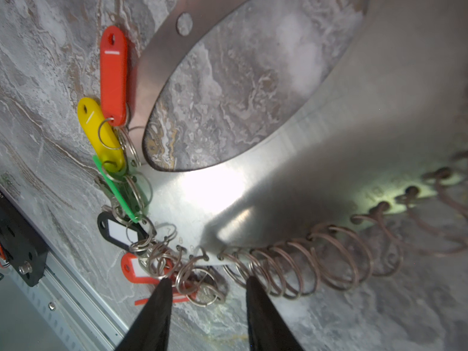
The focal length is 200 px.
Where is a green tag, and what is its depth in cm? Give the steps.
Location: (115, 190)
Edge pixels: (94, 155), (135, 223)
Apparent size = √((135 - 94)² + (223 - 155)²) = 79 px
Actual size ≈ 4.7 cm
Distance from the camera = focal length × actual size / apparent size = 200 × 4.7 / 79 = 11.9 cm
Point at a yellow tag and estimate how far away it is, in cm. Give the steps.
Location: (89, 111)
Edge pixels: (81, 99), (120, 171)
Apparent size = √((120 - 81)² + (171 - 99)²) = 82 px
Actual size ≈ 5.1 cm
Distance from the camera = focal length × actual size / apparent size = 200 × 5.1 / 82 = 12.4 cm
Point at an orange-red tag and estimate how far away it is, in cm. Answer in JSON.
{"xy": [113, 41], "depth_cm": 11.1}
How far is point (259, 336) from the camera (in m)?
0.07
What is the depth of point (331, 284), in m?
0.09
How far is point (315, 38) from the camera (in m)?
0.07
